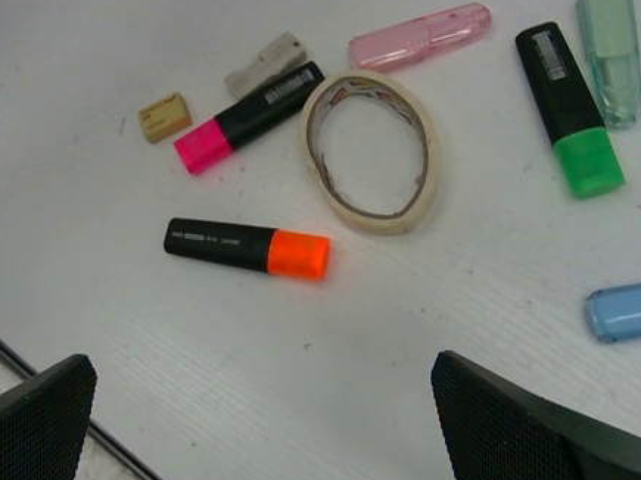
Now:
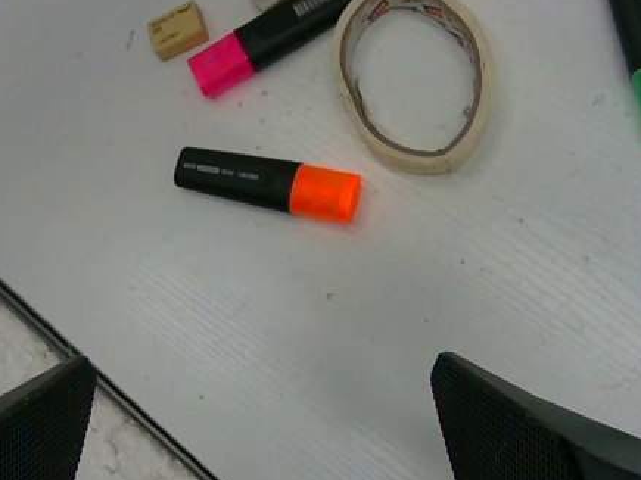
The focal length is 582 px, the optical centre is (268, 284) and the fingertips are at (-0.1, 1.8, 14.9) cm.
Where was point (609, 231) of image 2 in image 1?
[546, 278]
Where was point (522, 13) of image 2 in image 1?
[459, 97]
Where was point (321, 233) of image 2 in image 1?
[297, 290]
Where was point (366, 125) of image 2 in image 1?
[331, 194]
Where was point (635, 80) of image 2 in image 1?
[556, 149]
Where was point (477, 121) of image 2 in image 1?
[426, 187]
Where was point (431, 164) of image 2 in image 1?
[389, 225]
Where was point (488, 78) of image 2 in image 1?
[434, 151]
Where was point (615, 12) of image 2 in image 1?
[535, 94]
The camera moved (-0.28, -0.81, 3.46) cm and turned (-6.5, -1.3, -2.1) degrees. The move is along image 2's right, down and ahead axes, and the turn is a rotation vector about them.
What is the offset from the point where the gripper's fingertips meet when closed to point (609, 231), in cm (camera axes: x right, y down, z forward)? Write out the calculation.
In image 1: (546, 278)
Lens distortion: small
Corrected for the turn = (546, 278) rotated by (6.5, 1.3, 2.1) degrees = (566, 222)
Parallax in x = 566 − 609 = -43 px
Pixels from centre = 566 − 268 = 298 px
Depth = (focal length × move right − pixels from centre × move ahead) / parallax = (582 × (-0.28) − 298 × 3.46) / (-43) = (-162.96 − 1031.08) / (-43) = -1194.04 / (-43) = 27.8 cm
Right of the camera ≈ 16.5 cm
Down from the camera ≈ -2.5 cm
Offset = (right, down, depth) − fingertips = (16.5, -2.5, 27.8) − (-0.1, 1.8, 14.9) = (16.6, -4.3, 12.9) cm
Between the fingers? no
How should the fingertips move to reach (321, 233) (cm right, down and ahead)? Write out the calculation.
In image 1: (297, 290)
Lens distortion: small
Corrected for the turn = (297, 290) rotated by (6.5, 1.3, 2.1) degrees = (311, 225)
Parallax in x = 311 − 321 = -10 px
Pixels from centre = 311 − 268 = 43 px
Depth = (focal length × move right − pixels from centre × move ahead) / parallax = (582 × (-0.28) − 43 × 3.46) / (-10) = (-162.96 − 148.78) / (-10) = -311.74 / (-10) = 31.2 cm
Right of the camera = (x − centre x) × depth / focal length = (321 − 268) × 31.2 / 582 = 2.8 cm
Down from the camera = (y − centre y) × depth / focal length = (233 − 284) × 31.2 / 582 = -2.7 cm
Offset = (right, down, depth) − fingertips = (2.8, -2.7, 31.2) − (-0.1, 1.8, 14.9) = (2.9, -4.5, 16.3) cm
Between the fingers? no
